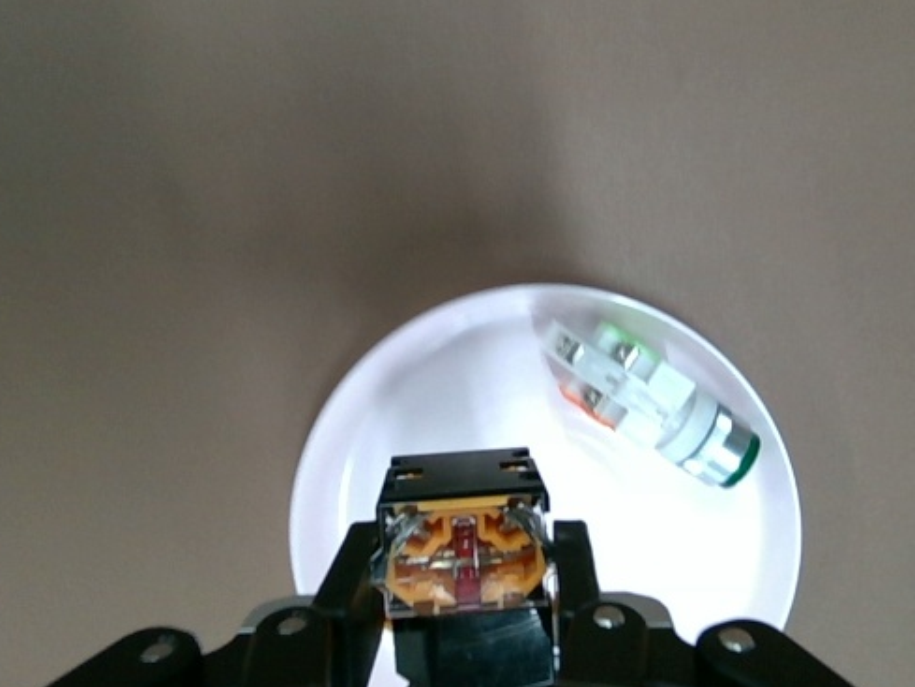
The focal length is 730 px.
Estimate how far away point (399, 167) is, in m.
0.274
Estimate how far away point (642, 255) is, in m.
0.274
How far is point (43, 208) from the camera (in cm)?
27.6
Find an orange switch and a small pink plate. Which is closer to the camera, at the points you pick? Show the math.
Orange switch: pixel (466, 547), depth ~ 14.3 cm
Small pink plate: pixel (403, 414), depth ~ 27.4 cm
Comparison: 14.3 < 27.4
Closer: orange switch
